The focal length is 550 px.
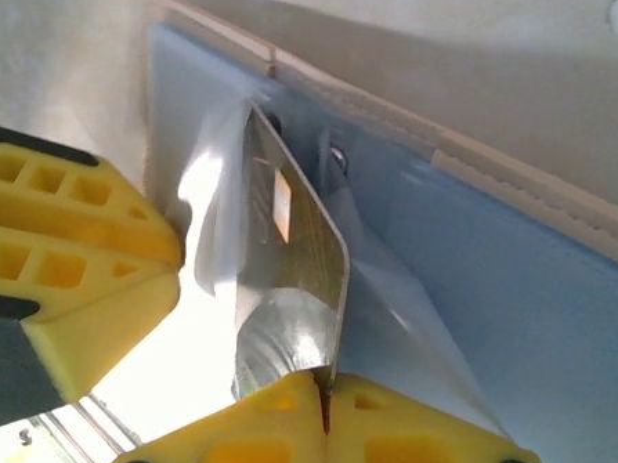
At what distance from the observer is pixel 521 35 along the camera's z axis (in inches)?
3.62

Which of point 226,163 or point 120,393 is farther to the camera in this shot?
point 120,393

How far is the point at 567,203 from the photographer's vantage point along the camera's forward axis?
95 mm

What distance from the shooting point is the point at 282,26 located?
12.6 cm

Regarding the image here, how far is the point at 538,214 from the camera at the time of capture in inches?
3.88

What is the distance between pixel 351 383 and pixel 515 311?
0.126ft

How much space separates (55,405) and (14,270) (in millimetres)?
37

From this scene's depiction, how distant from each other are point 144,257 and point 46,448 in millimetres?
229

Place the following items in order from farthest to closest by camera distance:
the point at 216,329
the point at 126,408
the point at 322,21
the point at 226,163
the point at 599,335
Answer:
1. the point at 126,408
2. the point at 216,329
3. the point at 226,163
4. the point at 322,21
5. the point at 599,335

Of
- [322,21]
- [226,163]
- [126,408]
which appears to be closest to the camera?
[322,21]

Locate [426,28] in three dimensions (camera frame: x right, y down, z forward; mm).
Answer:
(23, -40, 103)

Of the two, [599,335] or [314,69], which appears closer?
[599,335]

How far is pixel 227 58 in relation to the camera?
0.139 meters

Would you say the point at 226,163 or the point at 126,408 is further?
the point at 126,408

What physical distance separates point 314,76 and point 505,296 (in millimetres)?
63

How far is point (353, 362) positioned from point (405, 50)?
70 millimetres

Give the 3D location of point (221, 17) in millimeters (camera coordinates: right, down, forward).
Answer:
(-23, -55, 138)

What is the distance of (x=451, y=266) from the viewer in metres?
0.111

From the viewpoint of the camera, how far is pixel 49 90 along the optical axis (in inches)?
8.21

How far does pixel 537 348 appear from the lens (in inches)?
4.10

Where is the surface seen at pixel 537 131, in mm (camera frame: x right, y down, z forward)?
(41, -18, 95)

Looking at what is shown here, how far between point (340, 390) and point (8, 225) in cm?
10.9

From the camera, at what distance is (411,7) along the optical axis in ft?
0.340
